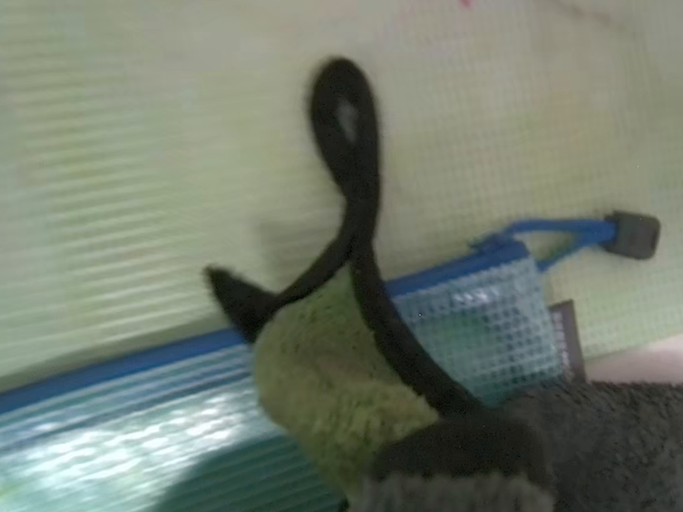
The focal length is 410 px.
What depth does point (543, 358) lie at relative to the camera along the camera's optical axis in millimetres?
113

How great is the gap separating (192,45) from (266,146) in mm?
30

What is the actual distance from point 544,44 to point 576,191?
4.2 cm

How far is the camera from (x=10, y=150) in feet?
0.380

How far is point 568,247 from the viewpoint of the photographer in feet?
0.383

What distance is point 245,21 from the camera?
0.385 feet

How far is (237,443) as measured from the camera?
11.5 cm

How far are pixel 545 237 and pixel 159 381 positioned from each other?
0.378 ft

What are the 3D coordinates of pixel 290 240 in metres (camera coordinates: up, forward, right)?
(0.004, 0.117, -0.013)

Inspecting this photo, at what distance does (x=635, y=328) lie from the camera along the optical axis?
0.120m

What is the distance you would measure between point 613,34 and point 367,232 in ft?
0.318

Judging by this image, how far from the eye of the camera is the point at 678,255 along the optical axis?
120 mm

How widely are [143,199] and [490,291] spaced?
0.097 meters

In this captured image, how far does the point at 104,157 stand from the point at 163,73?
2.5 centimetres

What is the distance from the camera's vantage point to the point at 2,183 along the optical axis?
0.115 metres

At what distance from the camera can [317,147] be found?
116mm

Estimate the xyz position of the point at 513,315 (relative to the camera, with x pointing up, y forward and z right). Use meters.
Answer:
(-0.016, 0.112, 0.050)

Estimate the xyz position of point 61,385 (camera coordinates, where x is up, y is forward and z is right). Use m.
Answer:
(-0.031, 0.112, -0.070)
